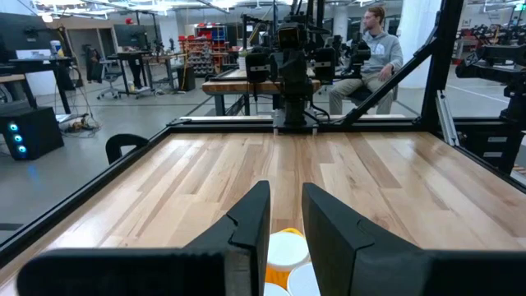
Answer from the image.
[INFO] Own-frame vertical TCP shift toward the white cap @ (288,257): Down
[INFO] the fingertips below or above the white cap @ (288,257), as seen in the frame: Above
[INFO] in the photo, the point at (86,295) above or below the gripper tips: Below
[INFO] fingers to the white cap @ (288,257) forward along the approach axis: 4 in
